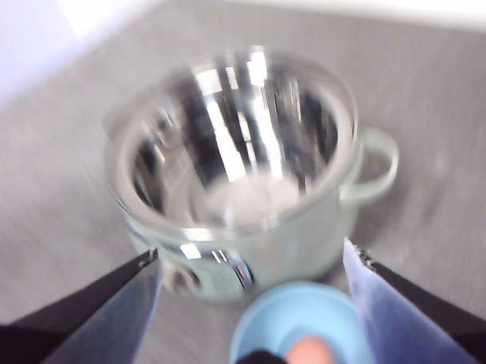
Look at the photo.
Determine the lateral and vertical displacement of the end effector required to align it with the egg at (x=313, y=358) in the gripper's frame. Reply in plain English. Answer: 4.8 cm to the right and 16.8 cm down should do it.
How far past the fingertips, in the pointing direction, is the egg at (x=313, y=358)? Reply in plain English. Answer: About 11.3 cm, forward only.
